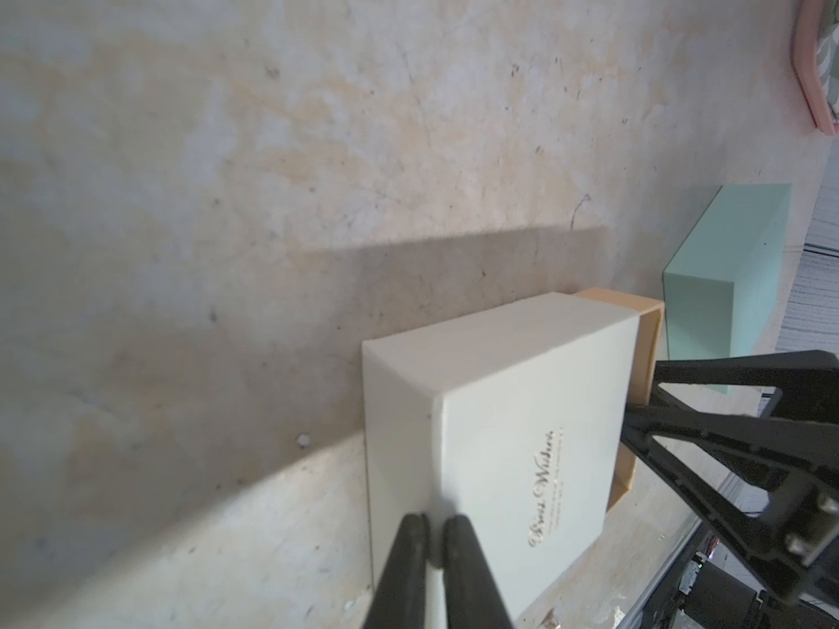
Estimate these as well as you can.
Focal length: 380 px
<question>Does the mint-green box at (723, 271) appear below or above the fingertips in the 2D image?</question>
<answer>Above</answer>
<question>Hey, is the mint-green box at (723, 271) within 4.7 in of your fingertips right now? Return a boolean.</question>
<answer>False</answer>
